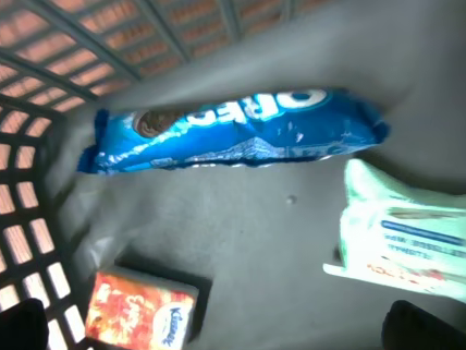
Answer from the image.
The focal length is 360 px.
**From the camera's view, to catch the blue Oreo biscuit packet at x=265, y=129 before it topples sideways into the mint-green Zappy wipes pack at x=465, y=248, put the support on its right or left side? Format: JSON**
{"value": "right"}

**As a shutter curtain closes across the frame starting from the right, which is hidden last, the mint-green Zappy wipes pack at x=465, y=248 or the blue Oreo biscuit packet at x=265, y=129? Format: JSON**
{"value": "the blue Oreo biscuit packet"}

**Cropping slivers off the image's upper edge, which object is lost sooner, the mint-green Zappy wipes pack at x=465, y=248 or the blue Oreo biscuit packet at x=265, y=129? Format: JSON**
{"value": "the blue Oreo biscuit packet"}

